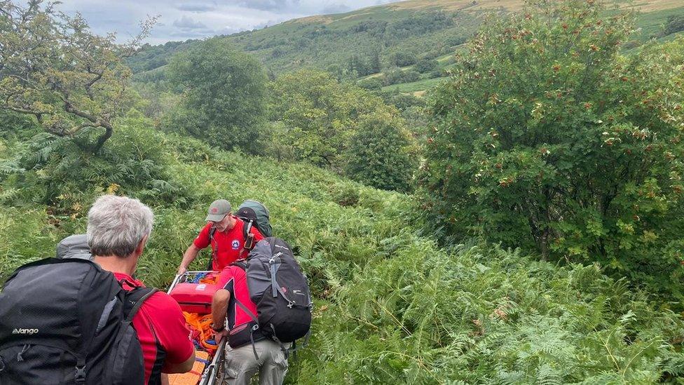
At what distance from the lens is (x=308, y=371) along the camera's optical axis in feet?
13.8

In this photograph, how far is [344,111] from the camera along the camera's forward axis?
39750 millimetres

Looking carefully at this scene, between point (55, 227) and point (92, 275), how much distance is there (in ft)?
20.3

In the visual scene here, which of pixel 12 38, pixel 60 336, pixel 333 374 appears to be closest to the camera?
pixel 60 336

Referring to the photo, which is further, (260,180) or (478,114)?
(260,180)

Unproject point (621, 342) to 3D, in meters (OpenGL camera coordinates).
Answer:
(2.58, -1.39, -3.65)

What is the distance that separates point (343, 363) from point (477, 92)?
7.20 metres

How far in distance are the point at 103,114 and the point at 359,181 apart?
18.8 m

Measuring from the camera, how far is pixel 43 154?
8469 millimetres

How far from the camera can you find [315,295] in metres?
6.44

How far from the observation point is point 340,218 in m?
9.16

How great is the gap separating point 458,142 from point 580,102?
2.46 metres

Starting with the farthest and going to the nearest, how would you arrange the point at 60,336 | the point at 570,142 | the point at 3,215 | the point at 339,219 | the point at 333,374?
the point at 339,219 → the point at 570,142 → the point at 3,215 → the point at 333,374 → the point at 60,336

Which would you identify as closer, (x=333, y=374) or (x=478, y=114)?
(x=333, y=374)

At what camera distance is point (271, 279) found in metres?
3.84

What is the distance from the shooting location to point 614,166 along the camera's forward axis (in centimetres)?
777

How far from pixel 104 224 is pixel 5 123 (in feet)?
50.9

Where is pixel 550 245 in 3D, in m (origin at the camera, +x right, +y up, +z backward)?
(4.03, -1.03, -7.63)

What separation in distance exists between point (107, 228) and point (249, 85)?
92.6 feet

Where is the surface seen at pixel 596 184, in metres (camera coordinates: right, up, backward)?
(5.17, 0.17, -8.02)

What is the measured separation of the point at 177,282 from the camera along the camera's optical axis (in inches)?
202

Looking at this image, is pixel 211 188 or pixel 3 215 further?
pixel 211 188

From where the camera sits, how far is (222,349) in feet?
13.1
